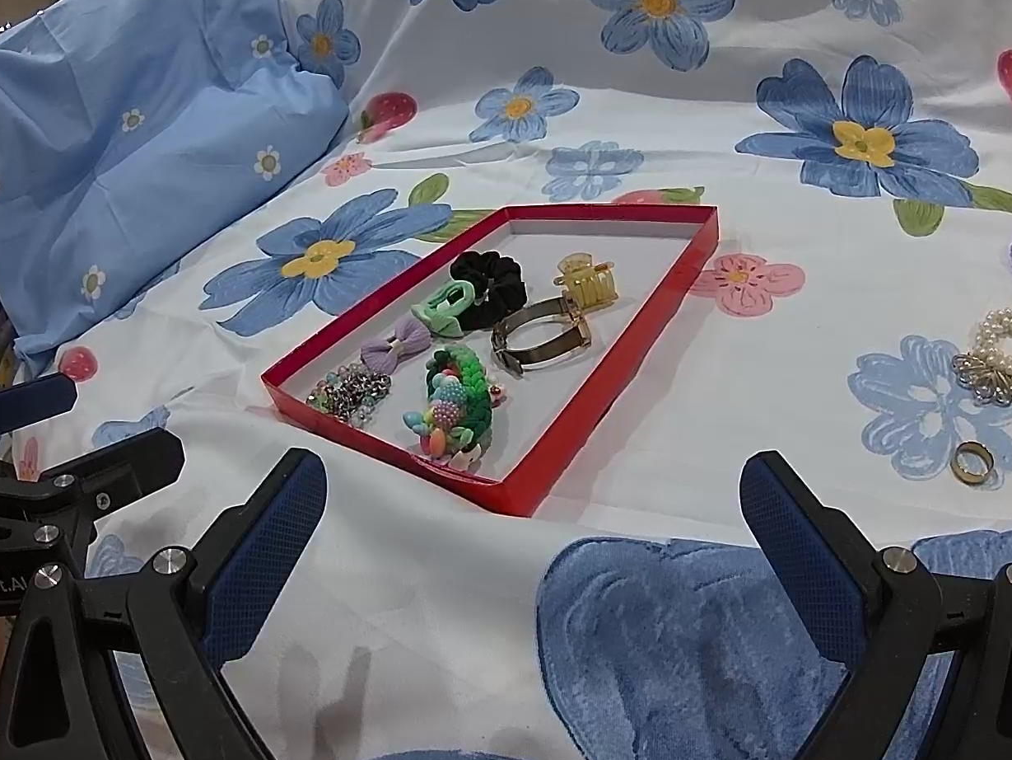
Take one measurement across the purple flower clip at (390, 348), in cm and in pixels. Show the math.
Real size ≈ 4.9 cm
Edge pixels: (366, 365), (425, 326)
Size in pixels = sqrt((425 - 366)^2 + (365 - 326)^2) = 71 px
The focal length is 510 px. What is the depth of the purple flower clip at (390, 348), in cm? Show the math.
Depth = focal length * real size / size in pixels = 510 * 4.9 / 71 = 35.2 cm
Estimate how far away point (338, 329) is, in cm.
35.7
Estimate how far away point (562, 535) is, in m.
0.157
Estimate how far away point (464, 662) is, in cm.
13.6
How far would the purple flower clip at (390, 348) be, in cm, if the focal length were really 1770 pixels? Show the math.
Depth = focal length * real size / size in pixels = 1770 * 4.9 / 71 = 122.2 cm
